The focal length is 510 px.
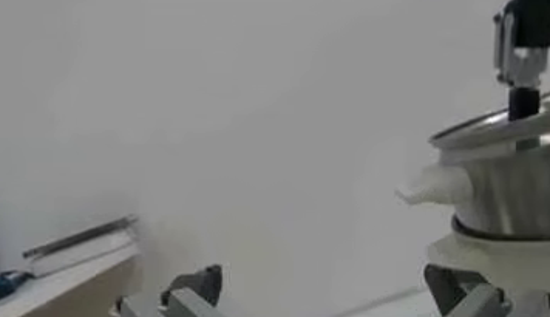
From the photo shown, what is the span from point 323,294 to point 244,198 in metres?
0.167

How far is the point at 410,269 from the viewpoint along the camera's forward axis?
26.81 inches

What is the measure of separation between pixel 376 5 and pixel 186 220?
0.382 m

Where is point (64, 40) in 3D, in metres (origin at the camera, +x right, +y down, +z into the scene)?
(-0.281, -0.156, 0.688)

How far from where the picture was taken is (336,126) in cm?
67.8

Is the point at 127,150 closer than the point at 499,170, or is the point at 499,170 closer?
the point at 499,170

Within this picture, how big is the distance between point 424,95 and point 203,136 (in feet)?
0.983

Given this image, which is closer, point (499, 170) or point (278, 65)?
point (499, 170)

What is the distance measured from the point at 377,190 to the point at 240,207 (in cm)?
18.5

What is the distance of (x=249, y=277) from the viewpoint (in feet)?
2.256

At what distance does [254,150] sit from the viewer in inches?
26.88

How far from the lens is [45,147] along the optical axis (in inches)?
27.22

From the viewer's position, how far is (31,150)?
2.271ft

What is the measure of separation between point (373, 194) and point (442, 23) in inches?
9.61

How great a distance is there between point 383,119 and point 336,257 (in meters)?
0.195

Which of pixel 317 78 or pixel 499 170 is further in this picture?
pixel 317 78

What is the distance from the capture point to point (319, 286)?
0.685 metres

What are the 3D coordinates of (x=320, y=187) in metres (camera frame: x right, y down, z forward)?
(0.061, 0.039, 0.681)

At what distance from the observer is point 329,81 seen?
0.677 m

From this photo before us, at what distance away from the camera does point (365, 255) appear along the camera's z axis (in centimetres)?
68.2

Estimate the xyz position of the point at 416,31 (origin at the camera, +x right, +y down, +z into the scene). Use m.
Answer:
(0.188, -0.168, 0.671)
